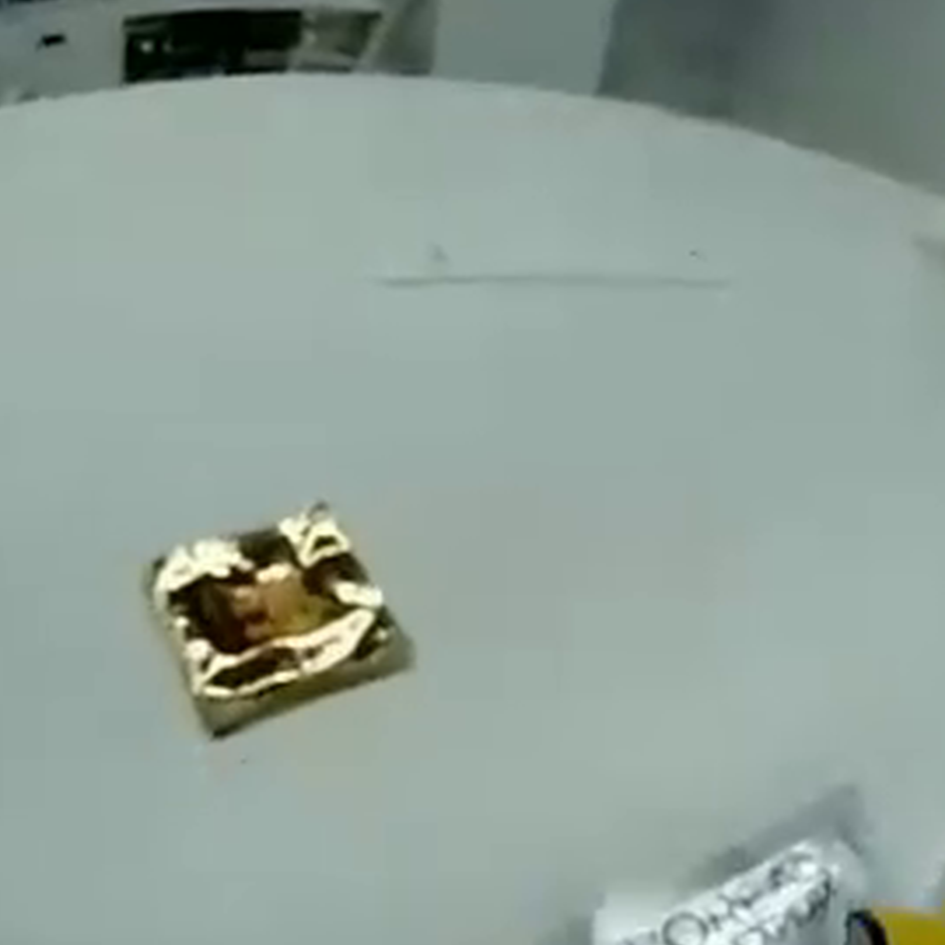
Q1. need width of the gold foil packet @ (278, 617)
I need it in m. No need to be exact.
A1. roughly 0.06 m

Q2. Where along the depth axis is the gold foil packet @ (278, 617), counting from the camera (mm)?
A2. roughly 218 mm

